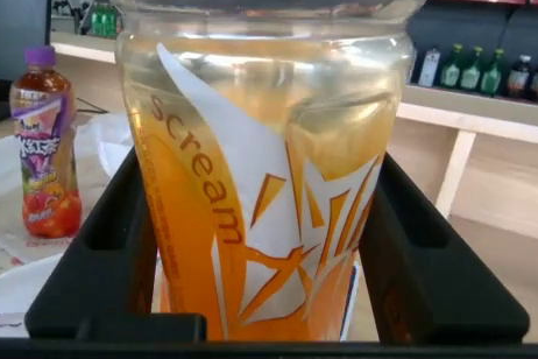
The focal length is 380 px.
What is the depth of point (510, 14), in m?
1.69
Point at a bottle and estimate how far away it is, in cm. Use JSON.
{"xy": [47, 143], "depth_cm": 40.4}
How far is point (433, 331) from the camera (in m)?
0.06
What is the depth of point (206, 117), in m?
0.07
